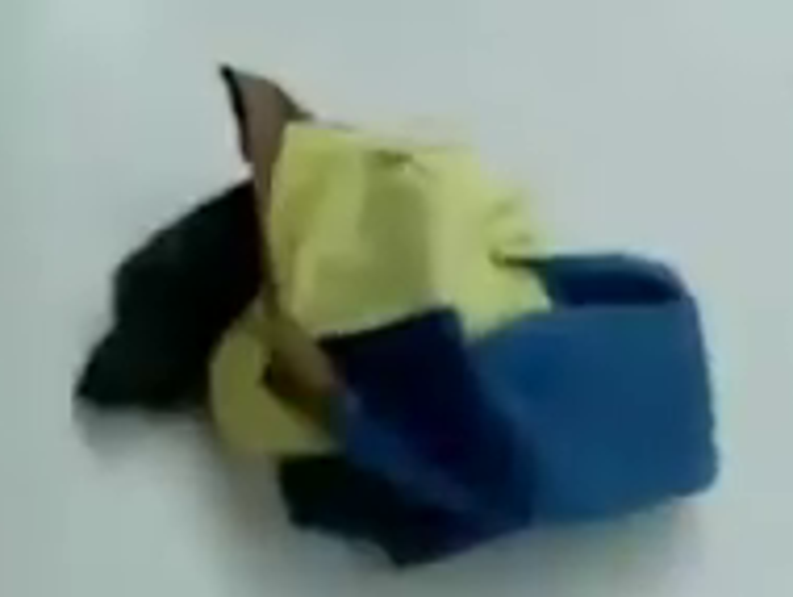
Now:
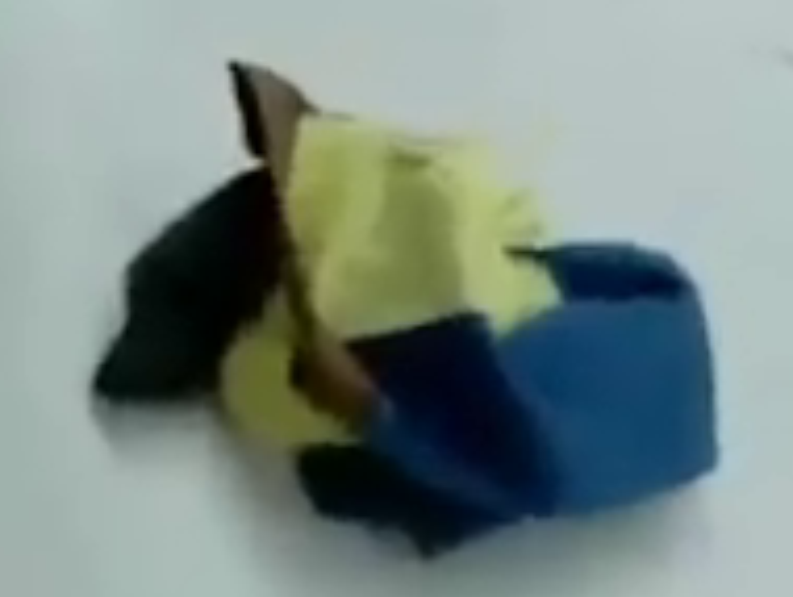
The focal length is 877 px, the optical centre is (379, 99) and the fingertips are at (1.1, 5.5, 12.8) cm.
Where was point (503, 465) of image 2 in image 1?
[476, 468]
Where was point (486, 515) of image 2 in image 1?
[463, 526]
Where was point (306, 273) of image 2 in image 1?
[282, 272]
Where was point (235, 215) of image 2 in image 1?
[228, 223]
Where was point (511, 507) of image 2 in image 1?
[487, 515]
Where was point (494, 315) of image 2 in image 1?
[468, 313]
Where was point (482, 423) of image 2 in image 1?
[453, 424]
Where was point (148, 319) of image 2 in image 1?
[134, 324]
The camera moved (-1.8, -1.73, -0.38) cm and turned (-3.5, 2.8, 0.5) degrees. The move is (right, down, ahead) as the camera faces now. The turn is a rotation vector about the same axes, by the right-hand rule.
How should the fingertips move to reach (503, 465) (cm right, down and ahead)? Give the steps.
Same point in image 1: (476, 468)
Lens distortion: large, but it has little effect on this depth
Without the rotation = (476, 468) rotated by (3.5, -2.8, -0.5) degrees = (434, 404)
Parallax in x = 434 - 503 = -69 px
Pixels from centre = 434 - 379 = 55 px
Depth = (focal length * move right - pixels from centre * move ahead) / parallax = (877 * (-1.8) - 55 * (-0.38)) / (-69) = (-1578.6 - (-20.9)) / (-69) = -1557.7 / (-69) = 22.6 cm
Right of the camera: about 3.4 cm
Down from the camera: about 10.1 cm
Offset = (right, down, depth) - fingertips = (3.4, 10.1, 22.6) - (1.1, 5.5, 12.8) = (2.3, 4.6, 9.8) cm
Between the fingers? no
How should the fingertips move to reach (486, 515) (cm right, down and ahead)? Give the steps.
Same point in image 1: (463, 526)
Lens distortion: large, but it has little effect on this depth
Without the rotation = (463, 526) rotated by (3.5, -2.8, -0.5) degrees = (422, 460)
Parallax in x = 422 - 486 = -64 px
Pixels from centre = 422 - 379 = 43 px
Depth = (focal length * move right - pixels from centre * move ahead) / parallax = (877 * (-1.8) - 43 * (-0.38)) / (-64) = (-1578.6 - (-16.34)) / (-64) = -1562.26 / (-64) = 24.4 cm
Right of the camera: about 3.2 cm
Down from the camera: about 12.6 cm
Offset = (right, down, depth) - fingertips = (3.2, 12.6, 24.4) - (1.1, 5.5, 12.8) = (2.1, 7.1, 11.6) cm
Between the fingers? no
